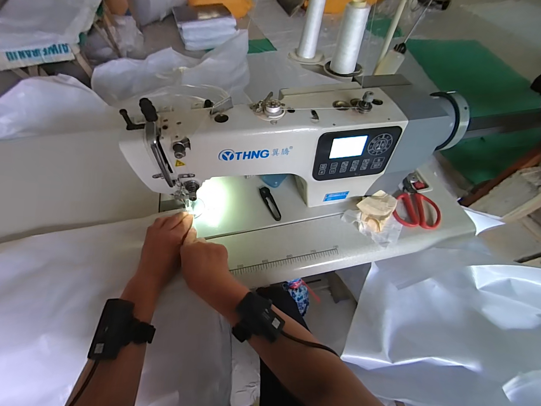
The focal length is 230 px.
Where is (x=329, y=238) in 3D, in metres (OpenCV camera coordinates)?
(0.130, 0.077, 0.511)

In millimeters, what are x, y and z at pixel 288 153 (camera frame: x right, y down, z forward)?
(32, -85, 399)

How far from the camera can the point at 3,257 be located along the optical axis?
43.8 cm

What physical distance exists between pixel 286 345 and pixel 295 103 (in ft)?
1.264

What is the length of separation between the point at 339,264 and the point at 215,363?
0.297 meters

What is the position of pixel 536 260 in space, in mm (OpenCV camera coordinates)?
(1434, 309, 1259)

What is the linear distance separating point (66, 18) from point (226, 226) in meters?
2.166

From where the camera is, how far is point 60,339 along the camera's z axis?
0.394 meters

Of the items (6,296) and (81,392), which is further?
(6,296)

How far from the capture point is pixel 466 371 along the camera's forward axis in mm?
520

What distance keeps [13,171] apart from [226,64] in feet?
4.438

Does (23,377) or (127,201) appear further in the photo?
(127,201)

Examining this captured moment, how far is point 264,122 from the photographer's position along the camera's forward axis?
14.58 inches

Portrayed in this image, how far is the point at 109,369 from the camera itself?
30.1 centimetres

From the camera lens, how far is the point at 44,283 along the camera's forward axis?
16.26 inches

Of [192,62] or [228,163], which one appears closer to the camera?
[228,163]

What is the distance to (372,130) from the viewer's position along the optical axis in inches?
15.24

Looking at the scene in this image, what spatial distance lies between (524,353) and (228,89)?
180.2 centimetres

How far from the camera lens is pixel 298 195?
571mm

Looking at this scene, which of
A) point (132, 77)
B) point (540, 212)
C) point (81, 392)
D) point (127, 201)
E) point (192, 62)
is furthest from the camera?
point (192, 62)

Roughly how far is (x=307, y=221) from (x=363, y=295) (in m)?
0.289

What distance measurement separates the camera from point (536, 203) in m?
1.187

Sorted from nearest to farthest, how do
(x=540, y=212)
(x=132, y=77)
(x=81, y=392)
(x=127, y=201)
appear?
(x=81, y=392)
(x=127, y=201)
(x=540, y=212)
(x=132, y=77)
